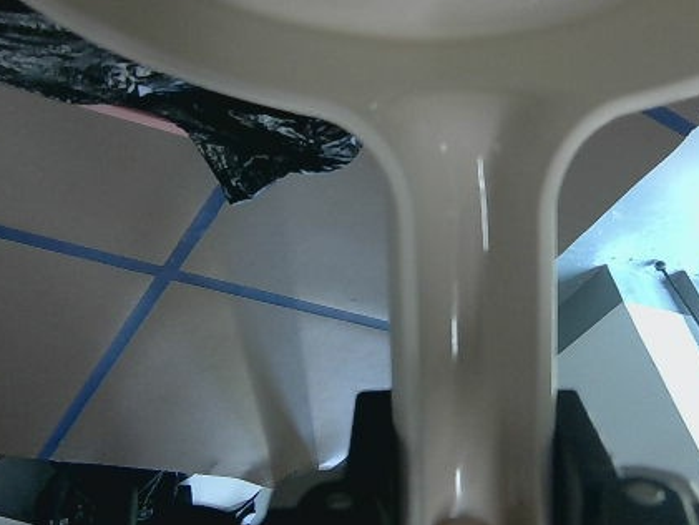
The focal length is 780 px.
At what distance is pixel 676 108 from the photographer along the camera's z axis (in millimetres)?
435

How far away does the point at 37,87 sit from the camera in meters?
0.27

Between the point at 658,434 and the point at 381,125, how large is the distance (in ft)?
5.77

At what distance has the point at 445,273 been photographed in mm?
145

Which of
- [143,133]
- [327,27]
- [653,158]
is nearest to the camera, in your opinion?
[327,27]

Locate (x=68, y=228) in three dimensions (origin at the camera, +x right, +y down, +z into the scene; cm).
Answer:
(-15.1, -1.9, 43.4)

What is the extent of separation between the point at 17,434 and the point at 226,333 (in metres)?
0.17

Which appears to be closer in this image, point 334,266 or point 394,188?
point 394,188

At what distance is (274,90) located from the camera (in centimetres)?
14.9

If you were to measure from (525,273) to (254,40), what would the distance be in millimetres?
78

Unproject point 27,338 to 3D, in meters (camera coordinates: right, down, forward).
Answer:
(-0.195, 0.046, 0.492)

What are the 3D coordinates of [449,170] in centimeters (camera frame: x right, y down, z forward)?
(1.9, -1.8, 14.7)

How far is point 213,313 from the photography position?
503mm

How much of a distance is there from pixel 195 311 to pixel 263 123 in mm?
235

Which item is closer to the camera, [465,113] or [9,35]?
[465,113]

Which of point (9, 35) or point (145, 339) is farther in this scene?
point (145, 339)

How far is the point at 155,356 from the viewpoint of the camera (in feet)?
1.73

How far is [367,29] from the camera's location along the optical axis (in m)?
0.19

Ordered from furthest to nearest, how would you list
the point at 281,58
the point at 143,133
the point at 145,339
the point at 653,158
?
the point at 145,339
the point at 653,158
the point at 143,133
the point at 281,58

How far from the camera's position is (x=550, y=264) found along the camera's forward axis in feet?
0.46

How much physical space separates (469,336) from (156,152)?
11.64 inches

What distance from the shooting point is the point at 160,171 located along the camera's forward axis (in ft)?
1.36
